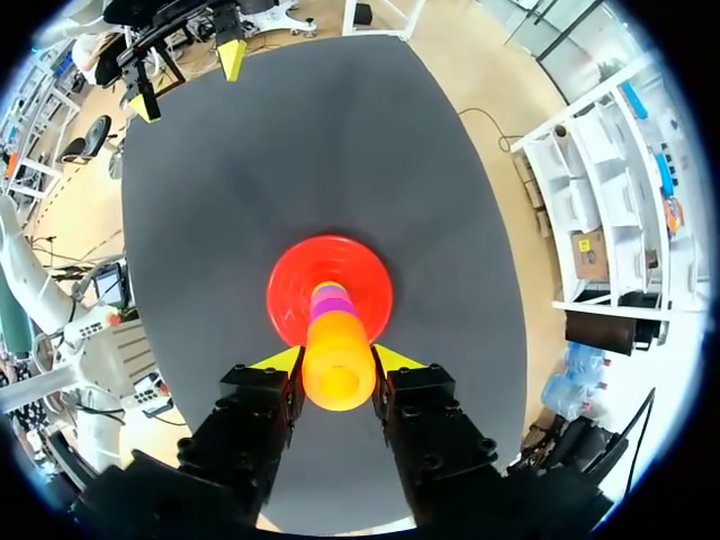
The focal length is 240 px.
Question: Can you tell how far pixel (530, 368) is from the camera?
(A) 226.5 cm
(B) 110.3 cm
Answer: (B) 110.3 cm

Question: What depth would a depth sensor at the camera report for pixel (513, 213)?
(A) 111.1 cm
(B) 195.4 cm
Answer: (A) 111.1 cm

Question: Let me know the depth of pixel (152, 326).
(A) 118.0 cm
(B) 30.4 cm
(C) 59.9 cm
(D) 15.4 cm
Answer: (B) 30.4 cm

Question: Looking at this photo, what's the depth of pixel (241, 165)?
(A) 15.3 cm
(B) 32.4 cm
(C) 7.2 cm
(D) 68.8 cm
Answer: (B) 32.4 cm

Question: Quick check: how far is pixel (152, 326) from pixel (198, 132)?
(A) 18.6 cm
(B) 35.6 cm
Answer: (B) 35.6 cm

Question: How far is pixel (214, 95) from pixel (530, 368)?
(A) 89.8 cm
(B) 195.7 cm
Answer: (B) 195.7 cm

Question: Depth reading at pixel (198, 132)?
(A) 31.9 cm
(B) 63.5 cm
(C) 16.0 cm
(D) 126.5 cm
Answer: (A) 31.9 cm

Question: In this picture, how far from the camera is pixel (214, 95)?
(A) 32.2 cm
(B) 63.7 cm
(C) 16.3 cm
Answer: (A) 32.2 cm

